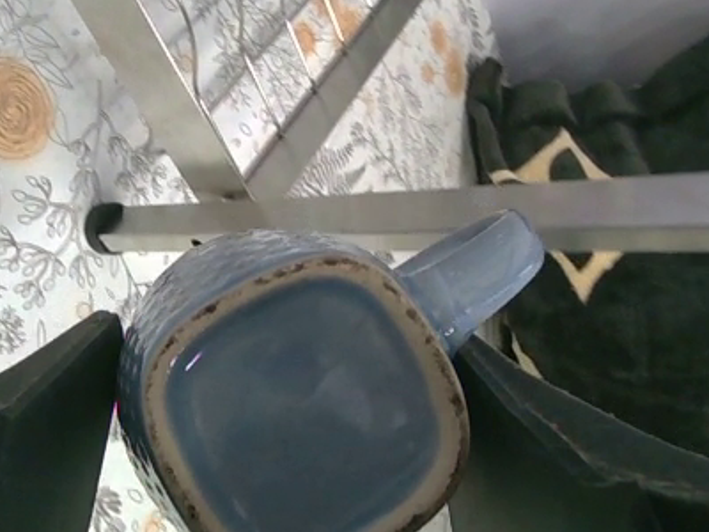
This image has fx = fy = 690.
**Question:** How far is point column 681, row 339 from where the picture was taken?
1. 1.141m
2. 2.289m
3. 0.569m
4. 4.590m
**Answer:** 3. 0.569m

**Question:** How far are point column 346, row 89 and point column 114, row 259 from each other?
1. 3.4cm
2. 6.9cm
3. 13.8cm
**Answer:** 3. 13.8cm

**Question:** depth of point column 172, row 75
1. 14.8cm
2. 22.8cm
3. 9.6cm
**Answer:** 2. 22.8cm

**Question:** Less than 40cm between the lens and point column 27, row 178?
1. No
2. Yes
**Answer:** 2. Yes

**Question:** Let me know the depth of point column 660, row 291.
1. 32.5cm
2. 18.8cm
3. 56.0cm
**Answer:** 3. 56.0cm

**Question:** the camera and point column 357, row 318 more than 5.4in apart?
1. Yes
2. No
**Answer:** 2. No

